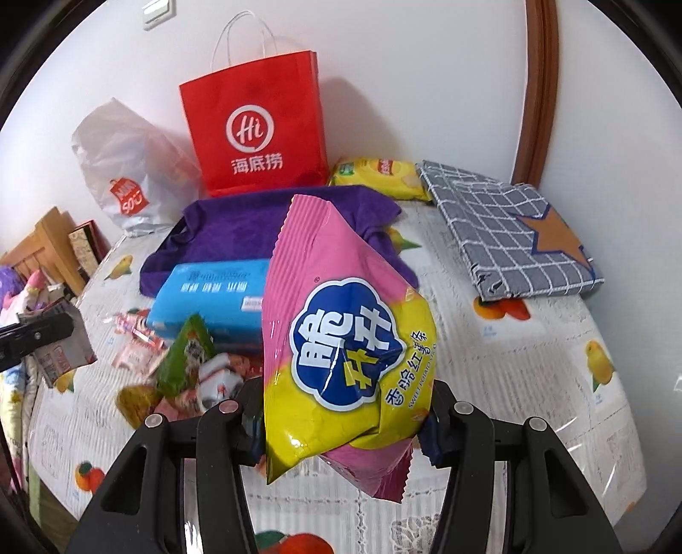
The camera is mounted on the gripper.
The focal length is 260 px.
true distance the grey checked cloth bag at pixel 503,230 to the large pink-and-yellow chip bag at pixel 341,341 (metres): 0.386
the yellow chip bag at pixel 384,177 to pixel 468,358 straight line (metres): 0.338
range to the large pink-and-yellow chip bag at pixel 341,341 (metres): 0.071
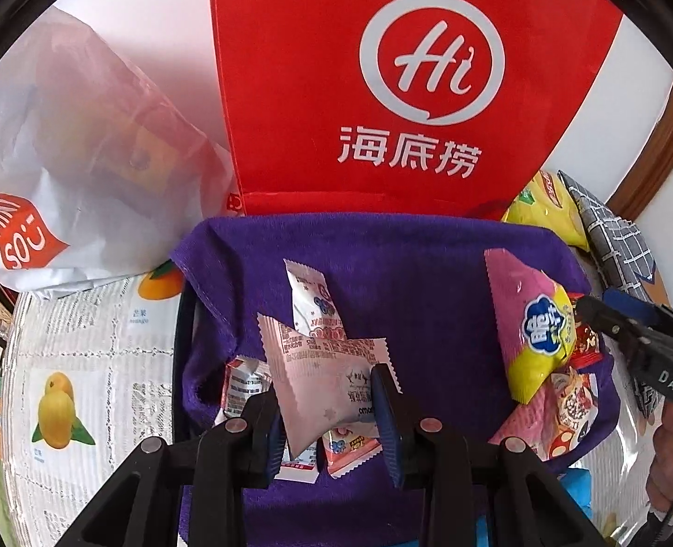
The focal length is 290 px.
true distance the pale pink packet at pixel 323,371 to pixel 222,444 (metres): 0.044
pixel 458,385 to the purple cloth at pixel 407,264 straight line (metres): 0.099
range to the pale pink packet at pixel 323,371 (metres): 0.096
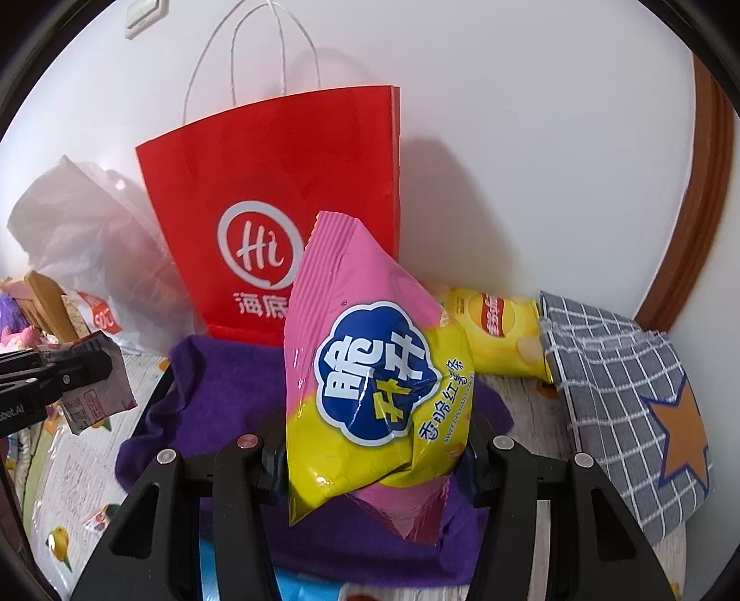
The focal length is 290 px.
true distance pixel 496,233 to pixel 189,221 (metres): 0.329
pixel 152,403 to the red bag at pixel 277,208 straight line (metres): 0.251
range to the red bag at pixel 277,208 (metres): 0.188
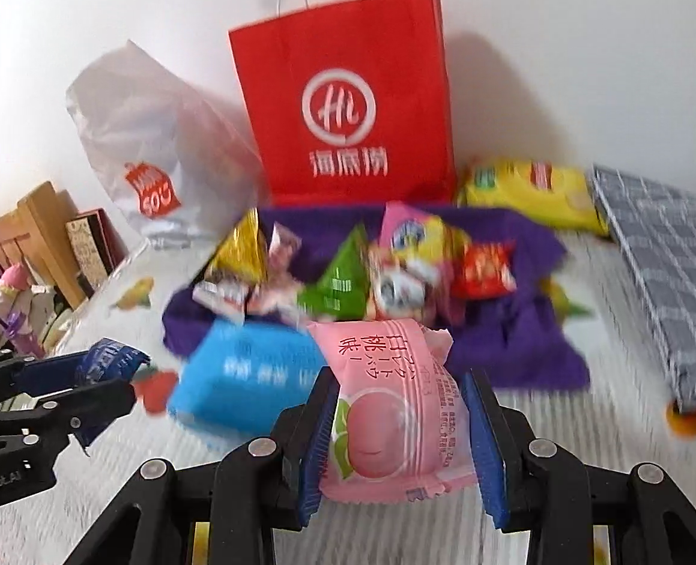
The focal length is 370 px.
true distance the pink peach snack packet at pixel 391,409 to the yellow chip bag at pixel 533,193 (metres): 0.371
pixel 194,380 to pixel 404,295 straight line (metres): 0.159
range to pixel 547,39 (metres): 0.339
